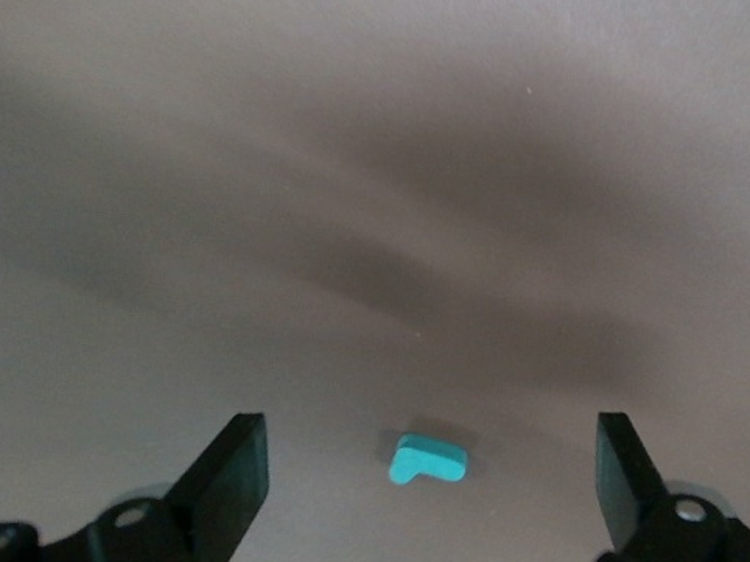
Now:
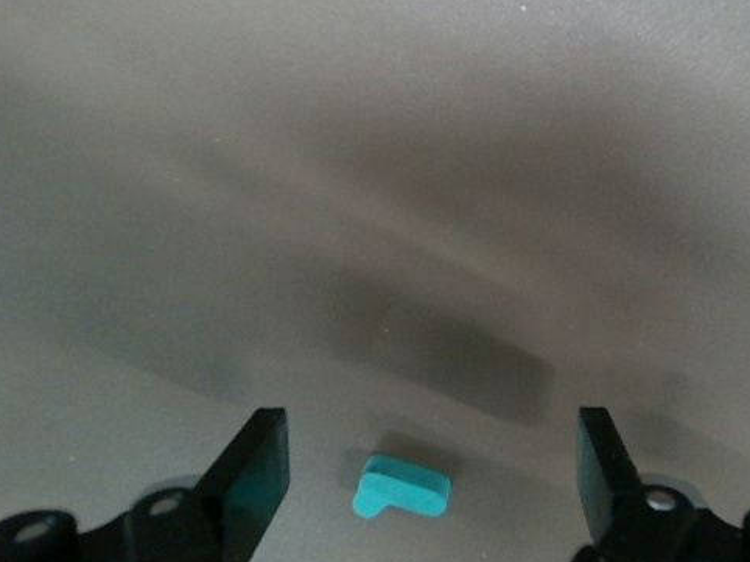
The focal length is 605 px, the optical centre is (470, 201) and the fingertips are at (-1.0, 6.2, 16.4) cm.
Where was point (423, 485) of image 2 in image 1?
[447, 455]
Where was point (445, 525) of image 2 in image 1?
[464, 488]
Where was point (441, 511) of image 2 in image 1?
[460, 476]
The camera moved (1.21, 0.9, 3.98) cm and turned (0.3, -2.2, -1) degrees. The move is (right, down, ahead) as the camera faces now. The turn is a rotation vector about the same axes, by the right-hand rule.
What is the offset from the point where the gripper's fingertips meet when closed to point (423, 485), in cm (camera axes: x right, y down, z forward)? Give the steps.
In image 1: (447, 455)
Lens distortion: small
Without the rotation = (447, 455) rotated by (-0.3, 2.2, 1) degrees = (466, 458)
Parallax in x = 466 - 423 = 43 px
Pixels from centre = 466 - 470 = -4 px
Depth = (focal length · move right - pixels from centre · move ahead) / parallax = (605 · 1.21 - (-4) · 3.98) / 43 = (732.05 - (-15.92)) / 43 = 747.97 / 43 = 17.4 cm
Right of the camera = (x - centre x) · depth / focal length = (423 - 470) · 17.4 / 605 = -1.4 cm
Down from the camera = (y - centre y) · depth / focal length = (485 - 201) · 17.4 / 605 = 8.2 cm
Offset = (right, down, depth) - fingertips = (-1.4, 8.2, 17.4) - (-1.0, 6.2, 16.4) = (-0.4, 2.0, 1.0) cm
Would the fingertips close on that exact spot? no
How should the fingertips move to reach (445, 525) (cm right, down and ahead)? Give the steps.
In image 1: (464, 488)
Lens distortion: small
Without the rotation = (464, 488) rotated by (-0.3, 2.2, 1) degrees = (482, 492)
Parallax in x = 482 - 445 = 37 px
Pixels from centre = 482 - 470 = 12 px
Depth = (focal length · move right - pixels from centre · move ahead) / parallax = (605 · 1.21 - 12 · 3.98) / 37 = (732.05 - 47.76) / 37 = 684.29 / 37 = 18.5 cm
Right of the camera = (x - centre x) · depth / focal length = (445 - 470) · 18.5 / 605 = -0.8 cm
Down from the camera = (y - centre y) · depth / focal length = (525 - 201) · 18.5 / 605 = 9.9 cm
Offset = (right, down, depth) - fingertips = (-0.8, 9.9, 18.5) - (-1.0, 6.2, 16.4) = (0.2, 3.7, 2.1) cm
Would the fingertips close on that exact spot? no
